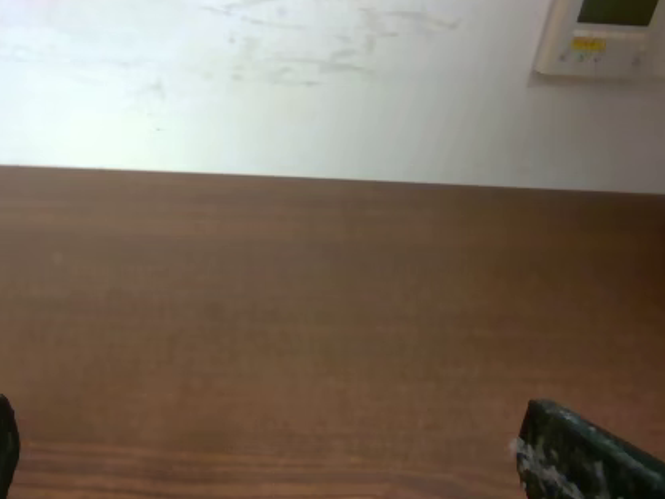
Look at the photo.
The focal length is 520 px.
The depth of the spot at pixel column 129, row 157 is 22.8 inches.
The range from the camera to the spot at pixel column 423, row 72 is 22.8 inches.
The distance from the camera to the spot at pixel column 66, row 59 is 20.3 inches.
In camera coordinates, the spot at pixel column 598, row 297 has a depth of 18.6 inches.
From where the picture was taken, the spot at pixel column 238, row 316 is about 15.2 inches away.
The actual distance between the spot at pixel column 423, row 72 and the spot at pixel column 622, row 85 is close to 8.9 inches.
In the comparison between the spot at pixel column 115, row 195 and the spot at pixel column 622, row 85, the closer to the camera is the spot at pixel column 115, row 195.
